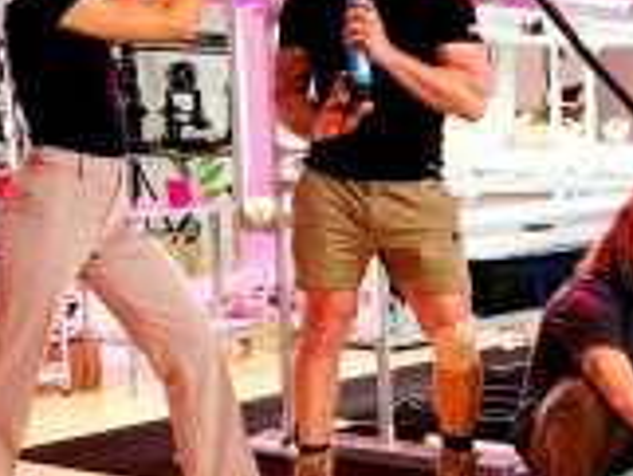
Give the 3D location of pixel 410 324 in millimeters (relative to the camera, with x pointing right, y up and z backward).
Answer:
(445, -406, -8322)

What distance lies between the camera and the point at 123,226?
4226 millimetres

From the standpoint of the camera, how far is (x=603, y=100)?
472 inches

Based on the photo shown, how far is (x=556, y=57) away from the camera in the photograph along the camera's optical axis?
22.5 ft

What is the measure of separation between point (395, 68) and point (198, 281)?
190 inches

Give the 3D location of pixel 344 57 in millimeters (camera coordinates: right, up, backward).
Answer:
(71, 443, -4418)

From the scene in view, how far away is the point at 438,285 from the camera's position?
4.46 metres

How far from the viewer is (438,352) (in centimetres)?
450

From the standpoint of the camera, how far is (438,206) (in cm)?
448

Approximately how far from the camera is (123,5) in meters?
3.97

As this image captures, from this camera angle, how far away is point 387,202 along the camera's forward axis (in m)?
4.41

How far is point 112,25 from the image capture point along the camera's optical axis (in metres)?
3.94

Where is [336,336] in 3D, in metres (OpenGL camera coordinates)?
(0.05, -0.25, -4.50)
